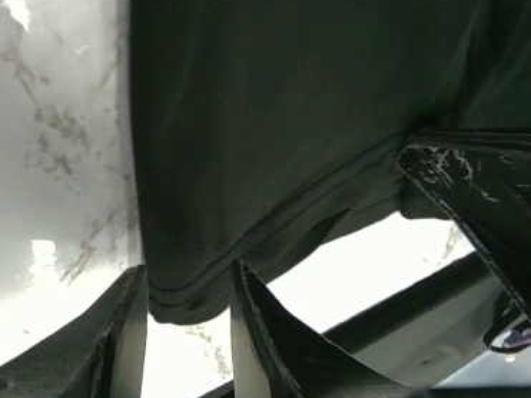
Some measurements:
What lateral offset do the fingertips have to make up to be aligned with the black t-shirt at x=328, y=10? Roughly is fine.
For the fingers to line up with the black t-shirt at x=328, y=10, the hand should shift 4 centimeters right.
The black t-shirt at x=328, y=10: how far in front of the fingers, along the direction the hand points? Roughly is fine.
Along where the gripper points, the separation between its tips and the black t-shirt at x=328, y=10 is 5 centimeters.
